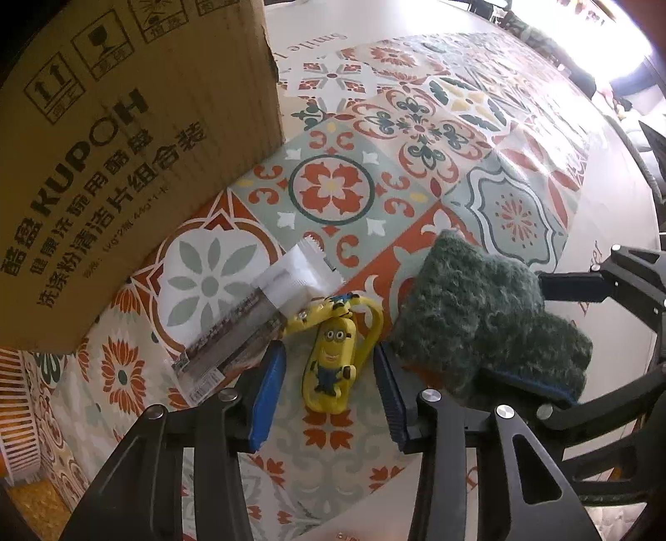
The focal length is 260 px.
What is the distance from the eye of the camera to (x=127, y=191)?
0.286ft

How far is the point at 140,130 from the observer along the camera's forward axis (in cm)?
6.9

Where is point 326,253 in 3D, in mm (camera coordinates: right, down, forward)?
(-2, -16, 138)

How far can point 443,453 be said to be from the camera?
0.164 feet

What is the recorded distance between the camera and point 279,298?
11.6 cm

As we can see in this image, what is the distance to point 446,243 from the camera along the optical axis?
117mm

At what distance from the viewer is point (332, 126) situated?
0.16m

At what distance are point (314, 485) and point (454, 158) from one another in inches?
9.05

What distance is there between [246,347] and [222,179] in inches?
3.91

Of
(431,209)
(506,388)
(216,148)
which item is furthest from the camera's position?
(431,209)

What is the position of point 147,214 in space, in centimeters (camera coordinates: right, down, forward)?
(-9.8, -3.7, 10.9)

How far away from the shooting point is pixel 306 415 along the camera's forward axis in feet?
0.39

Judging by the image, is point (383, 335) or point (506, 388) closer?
point (506, 388)

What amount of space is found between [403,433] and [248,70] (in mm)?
154

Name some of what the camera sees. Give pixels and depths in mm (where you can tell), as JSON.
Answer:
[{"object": "large KUPOH cardboard box", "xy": [125, 158]}, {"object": "strap", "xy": [331, 362], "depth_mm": 104}, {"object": "clear-and-white snack packet", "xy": [258, 316]}]

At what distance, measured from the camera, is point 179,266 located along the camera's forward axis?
0.14m

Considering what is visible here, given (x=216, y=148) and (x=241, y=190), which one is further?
(x=241, y=190)

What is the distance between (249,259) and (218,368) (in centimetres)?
6.1
